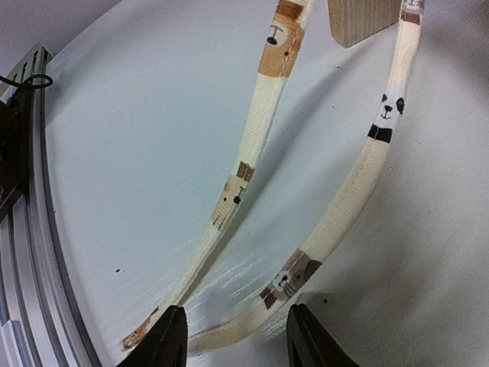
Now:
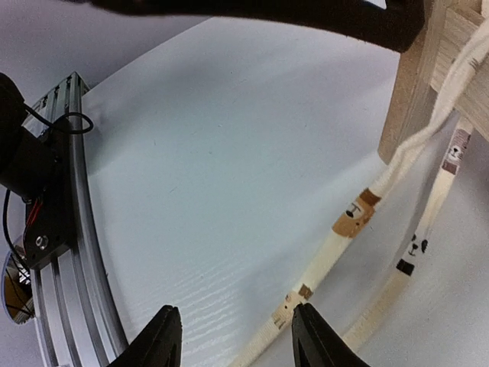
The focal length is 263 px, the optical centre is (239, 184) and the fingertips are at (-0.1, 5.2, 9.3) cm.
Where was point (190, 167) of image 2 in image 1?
[136, 90]
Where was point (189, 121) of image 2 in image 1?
[138, 53]
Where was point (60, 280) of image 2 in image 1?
[14, 231]
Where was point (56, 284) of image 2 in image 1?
[10, 236]
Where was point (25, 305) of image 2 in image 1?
out of view
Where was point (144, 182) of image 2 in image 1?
[93, 114]
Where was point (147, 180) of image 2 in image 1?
[96, 111]
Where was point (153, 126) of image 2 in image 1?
[105, 67]
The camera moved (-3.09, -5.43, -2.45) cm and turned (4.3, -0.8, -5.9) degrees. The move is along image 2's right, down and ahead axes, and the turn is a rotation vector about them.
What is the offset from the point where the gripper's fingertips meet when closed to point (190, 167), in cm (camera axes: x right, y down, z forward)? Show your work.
Match in image 1: (136, 90)
Lens distortion: too large to triangulate
Depth by eye ~ 21.8 cm
Right of the camera = (x - centre x) * depth / focal length = (190 - 239) * 21.8 / 263 = -4.1 cm
Down from the camera = (y - centre y) * depth / focal length = (167 - 184) * 21.8 / 263 = -1.4 cm
From the fingertips = (right, down, depth) - fingertips = (-4.1, -1.4, 21.8) - (-0.1, 5.2, 9.3) = (-4.0, -6.6, 12.5) cm
Between the fingers? no
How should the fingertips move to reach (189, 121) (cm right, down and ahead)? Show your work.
Match in image 1: (138, 53)
Lens distortion: too large to triangulate
Depth by eye ~ 24.5 cm
Right of the camera ~ -4.8 cm
Down from the camera ~ -6.0 cm
From the fingertips = (right, down, depth) - fingertips = (-4.8, -6.0, 24.5) - (-0.1, 5.2, 9.3) = (-4.7, -11.2, 15.2) cm
Between the fingers? no
